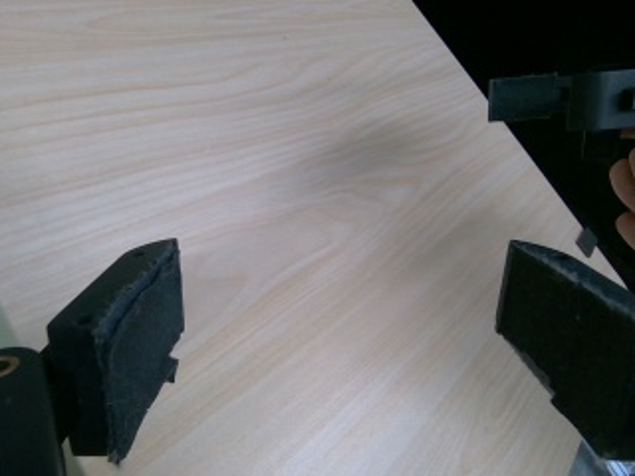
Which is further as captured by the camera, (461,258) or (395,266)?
(461,258)

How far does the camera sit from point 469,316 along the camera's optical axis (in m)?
0.327

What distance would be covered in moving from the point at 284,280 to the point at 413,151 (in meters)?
0.196

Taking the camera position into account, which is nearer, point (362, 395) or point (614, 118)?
point (614, 118)

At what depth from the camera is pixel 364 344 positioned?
26.3 cm

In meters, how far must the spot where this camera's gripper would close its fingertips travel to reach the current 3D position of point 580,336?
0.056

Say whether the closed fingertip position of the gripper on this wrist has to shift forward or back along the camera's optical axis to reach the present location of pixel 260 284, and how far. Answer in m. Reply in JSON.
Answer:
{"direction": "forward", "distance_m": 0.129}

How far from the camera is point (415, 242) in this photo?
33.0cm

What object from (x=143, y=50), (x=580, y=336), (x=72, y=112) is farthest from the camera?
(x=143, y=50)

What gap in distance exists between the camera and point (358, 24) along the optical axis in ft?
1.418

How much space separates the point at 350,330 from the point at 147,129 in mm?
169

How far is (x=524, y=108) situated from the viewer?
24.6cm

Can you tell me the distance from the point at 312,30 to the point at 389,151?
13.1 cm

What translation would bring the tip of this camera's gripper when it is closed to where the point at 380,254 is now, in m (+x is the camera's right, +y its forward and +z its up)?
(0.038, 0.191, -0.004)

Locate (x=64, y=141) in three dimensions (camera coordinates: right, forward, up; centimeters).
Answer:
(-13.1, 21.8, 5.0)

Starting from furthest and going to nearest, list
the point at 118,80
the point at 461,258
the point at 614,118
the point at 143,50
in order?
1. the point at 461,258
2. the point at 143,50
3. the point at 118,80
4. the point at 614,118

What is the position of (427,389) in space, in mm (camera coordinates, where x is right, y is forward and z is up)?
(70, 274, -96)

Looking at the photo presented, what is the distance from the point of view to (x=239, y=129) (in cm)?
28.5

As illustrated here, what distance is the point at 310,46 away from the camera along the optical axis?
14.60 inches

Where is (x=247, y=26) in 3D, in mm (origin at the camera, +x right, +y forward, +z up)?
(-56, 337, 167)

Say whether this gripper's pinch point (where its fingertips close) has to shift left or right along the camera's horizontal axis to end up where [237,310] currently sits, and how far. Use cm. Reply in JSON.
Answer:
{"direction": "left", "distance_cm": 4.9}

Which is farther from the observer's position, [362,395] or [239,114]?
[239,114]

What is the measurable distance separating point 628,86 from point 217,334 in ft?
0.704

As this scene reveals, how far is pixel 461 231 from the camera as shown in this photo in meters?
0.369

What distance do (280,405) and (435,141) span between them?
29.3 cm

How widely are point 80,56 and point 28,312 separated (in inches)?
6.06

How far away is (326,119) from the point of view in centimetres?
33.8
